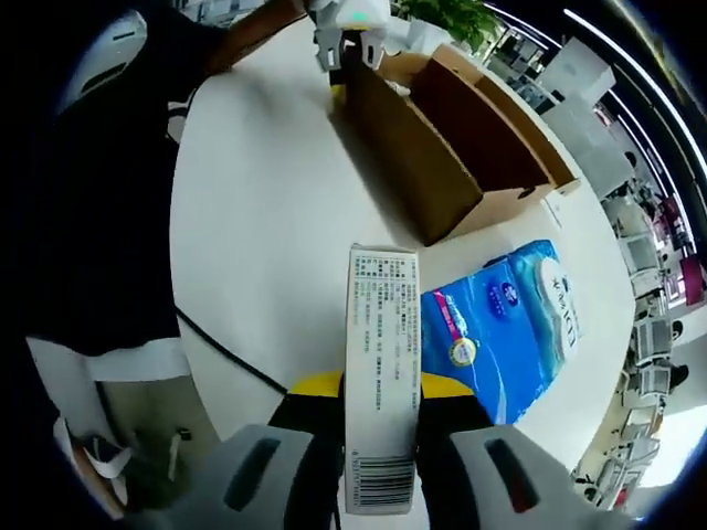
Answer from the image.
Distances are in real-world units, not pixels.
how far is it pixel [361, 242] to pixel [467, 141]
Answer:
229 mm.
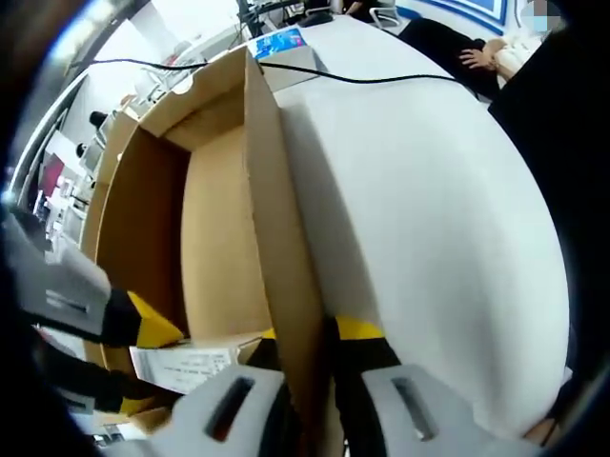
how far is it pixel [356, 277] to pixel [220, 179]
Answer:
161 mm.
